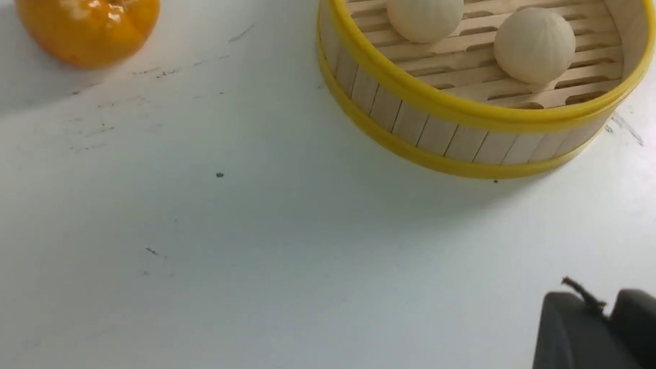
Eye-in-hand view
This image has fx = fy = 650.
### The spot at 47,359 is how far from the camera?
13.1 inches

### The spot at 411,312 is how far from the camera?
14.5 inches

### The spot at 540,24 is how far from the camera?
15.2 inches

